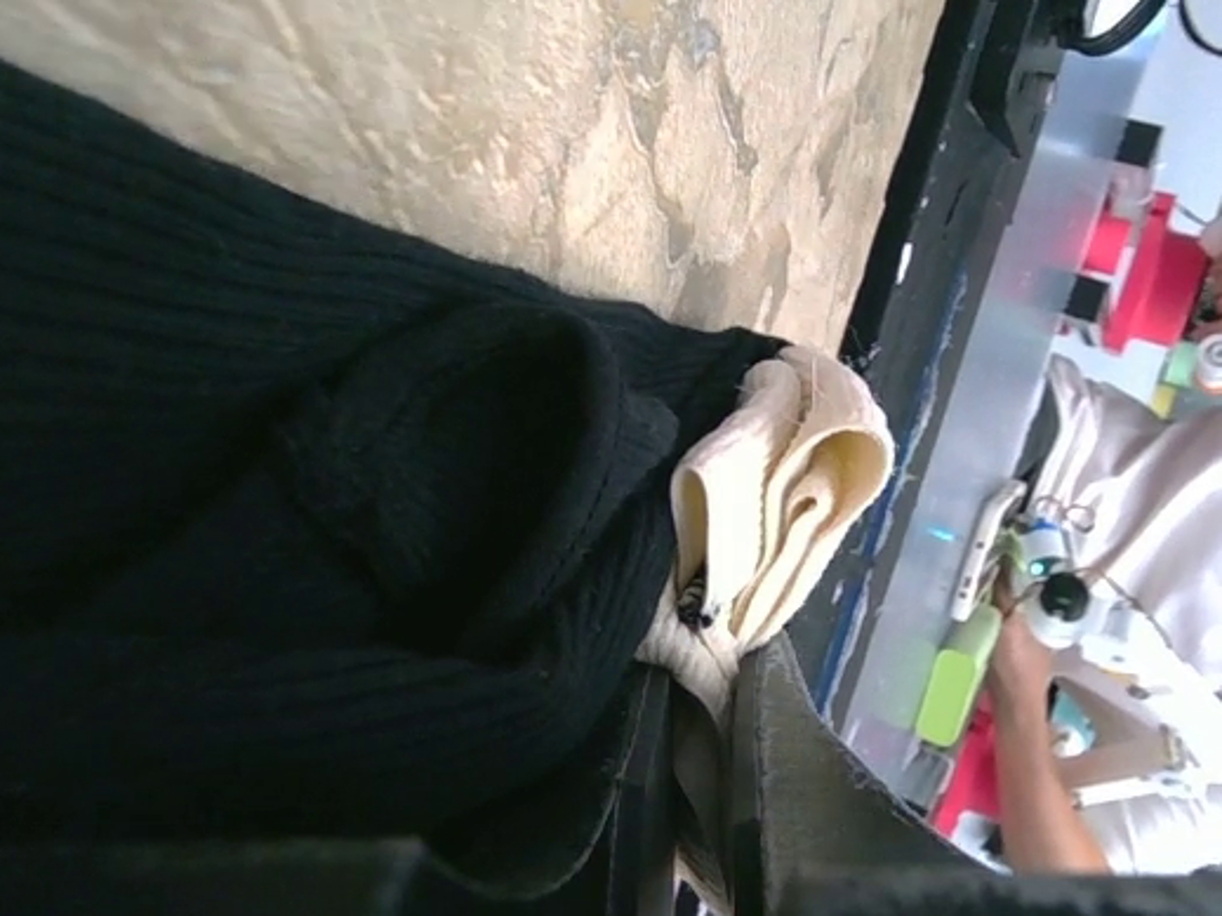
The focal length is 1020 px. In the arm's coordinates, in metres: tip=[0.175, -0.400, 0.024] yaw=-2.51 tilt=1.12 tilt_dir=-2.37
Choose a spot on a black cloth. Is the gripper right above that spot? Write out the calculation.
Black cloth: pixel (213, 530)
Spot straight below the gripper: (642, 610)
Offset right in the image ~ -0.055 m
Offset up in the image ~ 0.066 m
Image right, in the arm's axes = (cos(yaw), sin(yaw)) = (cos(-2.51), sin(-2.51)) = (-0.807, -0.590)
Image up, in the arm's axes = (-sin(yaw), cos(yaw)) = (0.590, -0.807)
Move = offset right * image right + offset up * image up = -0.055 * (-0.807, -0.590) + 0.066 * (0.590, -0.807) = (0.083, -0.021) m
Target = tip + move = (0.175, -0.400) + (0.083, -0.021) = (0.258, -0.421) m
Distance to move = sqrt(0.083**2 + (-0.021)**2) = 0.086 m
Lined up (within 0.02 m)? 0.086 >= 0.02, so no
